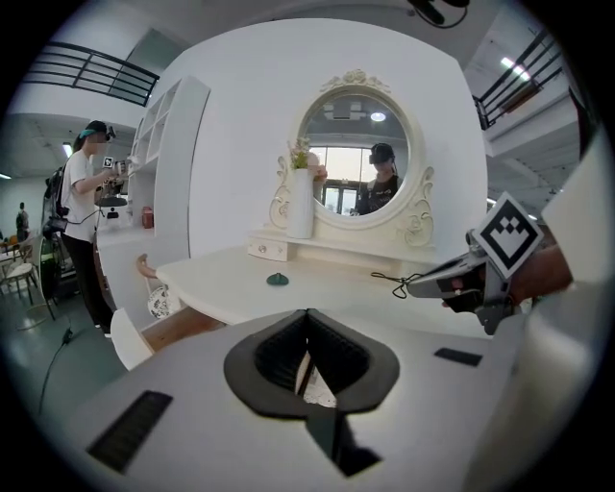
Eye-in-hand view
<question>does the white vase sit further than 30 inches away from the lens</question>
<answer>No.</answer>
